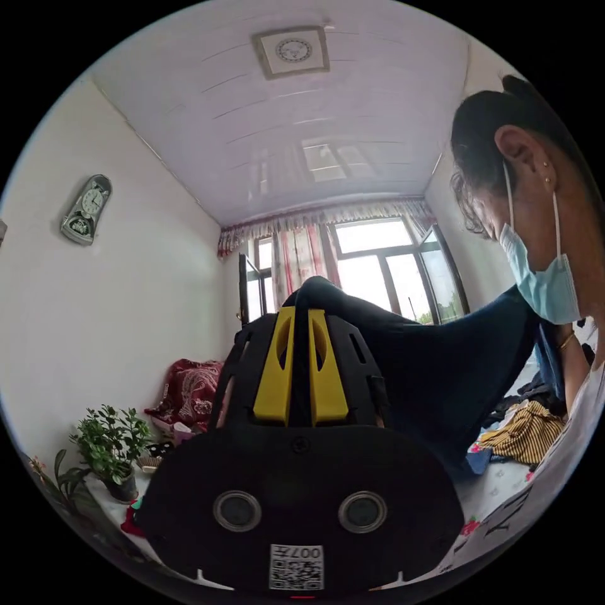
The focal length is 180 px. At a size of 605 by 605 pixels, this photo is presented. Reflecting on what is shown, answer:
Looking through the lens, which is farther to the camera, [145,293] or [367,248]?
[367,248]

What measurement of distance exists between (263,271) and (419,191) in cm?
257.9

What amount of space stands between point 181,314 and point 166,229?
889 mm

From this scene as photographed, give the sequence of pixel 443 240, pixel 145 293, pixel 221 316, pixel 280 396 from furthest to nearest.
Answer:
1. pixel 221 316
2. pixel 443 240
3. pixel 145 293
4. pixel 280 396

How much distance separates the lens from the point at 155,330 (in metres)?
1.185

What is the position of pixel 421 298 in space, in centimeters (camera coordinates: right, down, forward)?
(156.9, -12.1, 207.1)

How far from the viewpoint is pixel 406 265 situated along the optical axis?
7.167 ft

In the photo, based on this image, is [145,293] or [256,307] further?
[256,307]

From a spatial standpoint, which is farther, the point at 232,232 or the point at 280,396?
the point at 232,232

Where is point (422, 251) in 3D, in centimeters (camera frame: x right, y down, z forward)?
(168.3, -79.8, 211.8)

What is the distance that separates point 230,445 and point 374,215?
2.606m

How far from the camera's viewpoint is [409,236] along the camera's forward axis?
7.225 feet

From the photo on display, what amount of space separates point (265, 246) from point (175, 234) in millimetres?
1315

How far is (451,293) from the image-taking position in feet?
5.619

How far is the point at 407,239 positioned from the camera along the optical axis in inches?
87.01

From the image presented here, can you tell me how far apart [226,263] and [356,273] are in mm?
1818

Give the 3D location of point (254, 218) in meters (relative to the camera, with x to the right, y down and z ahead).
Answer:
(-0.710, -1.290, 2.333)

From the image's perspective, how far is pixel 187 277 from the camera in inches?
65.76

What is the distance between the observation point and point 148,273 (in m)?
1.174

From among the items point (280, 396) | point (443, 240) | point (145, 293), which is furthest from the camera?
point (443, 240)

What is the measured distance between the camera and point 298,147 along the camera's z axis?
1.359 m

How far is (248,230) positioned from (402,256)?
2.213 m

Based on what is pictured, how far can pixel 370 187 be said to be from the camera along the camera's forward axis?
1.926 metres
